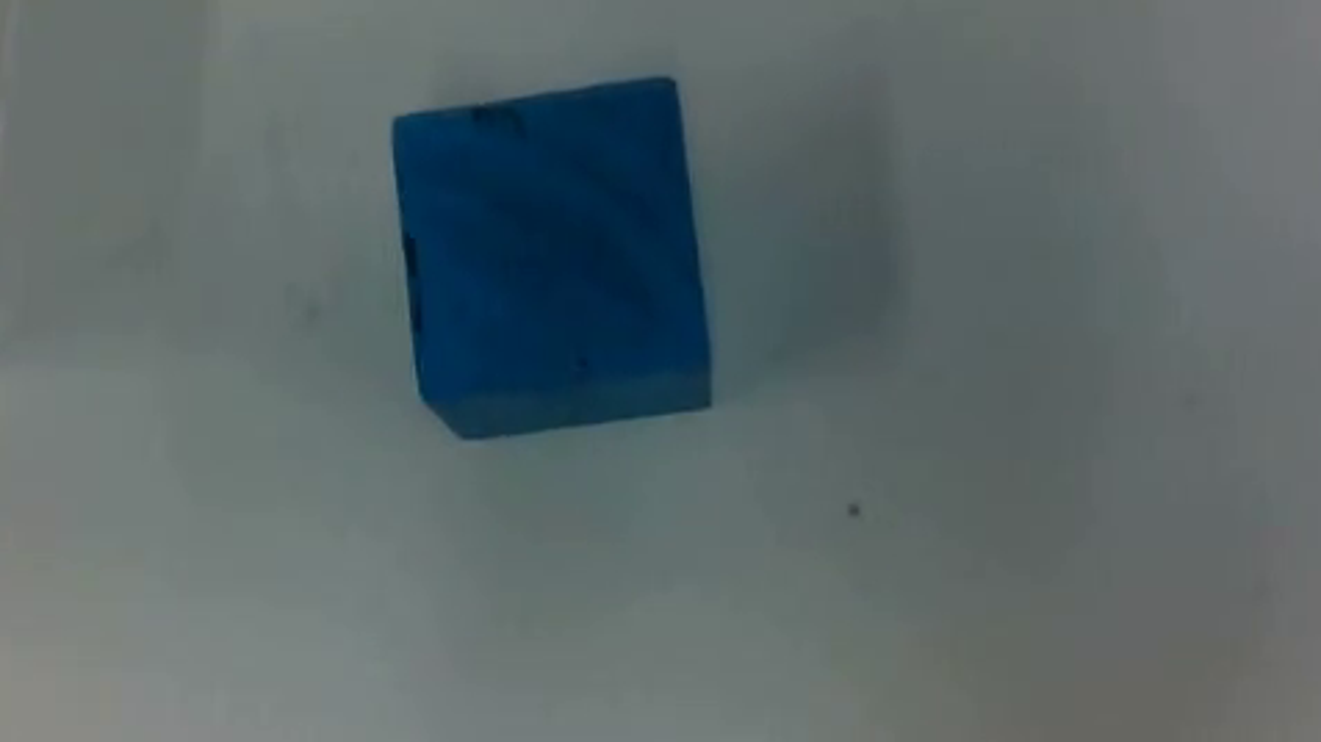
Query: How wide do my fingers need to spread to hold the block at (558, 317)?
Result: 1.9 inches
